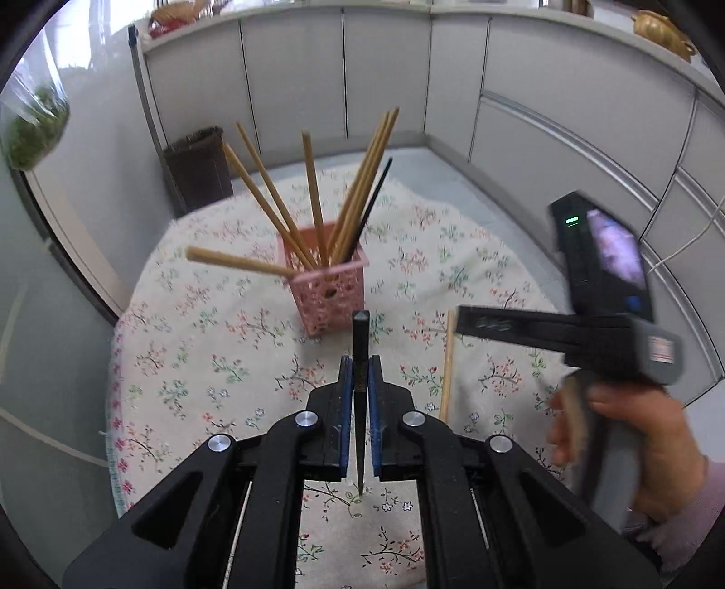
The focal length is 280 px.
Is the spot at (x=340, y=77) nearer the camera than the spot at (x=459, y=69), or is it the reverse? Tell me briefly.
The spot at (x=459, y=69) is closer to the camera.
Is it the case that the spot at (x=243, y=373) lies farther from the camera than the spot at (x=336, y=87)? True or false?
False
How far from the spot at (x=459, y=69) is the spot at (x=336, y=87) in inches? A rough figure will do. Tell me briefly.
Roughly 21 inches in a straight line.
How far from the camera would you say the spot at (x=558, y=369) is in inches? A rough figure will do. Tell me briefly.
That's 11 inches.
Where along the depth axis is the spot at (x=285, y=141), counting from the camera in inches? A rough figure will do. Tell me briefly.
Maybe 42 inches.
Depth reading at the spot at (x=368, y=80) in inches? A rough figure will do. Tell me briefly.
It's roughly 38 inches from the lens.
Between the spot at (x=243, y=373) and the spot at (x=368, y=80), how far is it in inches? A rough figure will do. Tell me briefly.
Roughly 49 inches in a straight line.
